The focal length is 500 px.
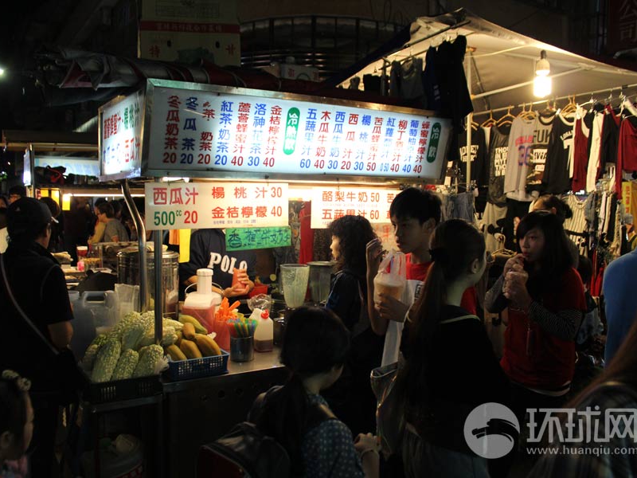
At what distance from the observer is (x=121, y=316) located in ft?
12.0

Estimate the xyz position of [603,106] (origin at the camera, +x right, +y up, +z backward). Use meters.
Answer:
(3.92, 1.82, -6.89)

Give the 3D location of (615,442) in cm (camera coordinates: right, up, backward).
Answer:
(59, -40, -100)

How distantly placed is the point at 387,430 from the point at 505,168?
6.21 metres

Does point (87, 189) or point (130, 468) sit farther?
point (87, 189)

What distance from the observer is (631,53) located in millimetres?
11012

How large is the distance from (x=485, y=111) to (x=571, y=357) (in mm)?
6244

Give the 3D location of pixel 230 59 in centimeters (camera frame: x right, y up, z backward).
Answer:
(-76, 156, -438)

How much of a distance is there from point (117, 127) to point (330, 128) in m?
1.54

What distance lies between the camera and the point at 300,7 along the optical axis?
10.7m

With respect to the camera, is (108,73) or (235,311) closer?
(108,73)

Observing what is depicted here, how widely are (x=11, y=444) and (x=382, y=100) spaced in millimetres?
3483

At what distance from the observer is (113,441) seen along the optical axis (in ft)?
10.9

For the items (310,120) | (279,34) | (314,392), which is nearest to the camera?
(314,392)

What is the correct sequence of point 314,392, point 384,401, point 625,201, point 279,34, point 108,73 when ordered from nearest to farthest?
1. point 314,392
2. point 384,401
3. point 108,73
4. point 625,201
5. point 279,34

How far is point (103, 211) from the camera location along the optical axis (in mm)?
9275

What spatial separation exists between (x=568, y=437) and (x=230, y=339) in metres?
2.74

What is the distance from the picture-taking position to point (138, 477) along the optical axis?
10.3ft

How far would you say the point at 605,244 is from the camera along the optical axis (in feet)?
22.7

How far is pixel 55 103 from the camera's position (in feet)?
10.8

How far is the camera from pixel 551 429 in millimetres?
1637

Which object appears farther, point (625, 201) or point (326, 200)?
point (625, 201)

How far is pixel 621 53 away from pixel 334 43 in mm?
6112
